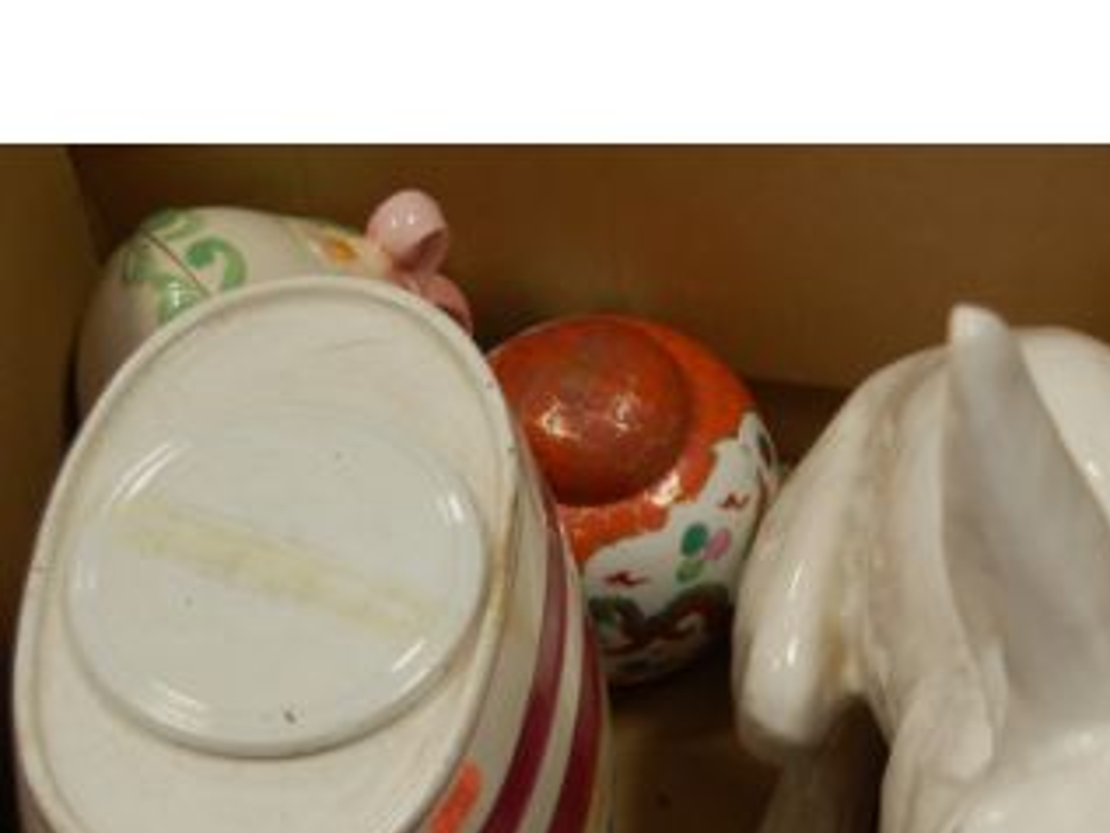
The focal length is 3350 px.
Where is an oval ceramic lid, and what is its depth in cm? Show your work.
Pixel: (274, 579)
Edges: (71, 628), (481, 530)
Size in pixels = √((481 − 71)² + (628 − 530)²) = 422 px
Actual size ≈ 12.5 cm
Depth = focal length × actual size ÷ size in pixels = 3350 × 12.5 ÷ 422 = 99.2 cm
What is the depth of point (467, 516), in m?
1.00
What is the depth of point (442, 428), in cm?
103.4
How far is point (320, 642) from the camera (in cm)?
98.2
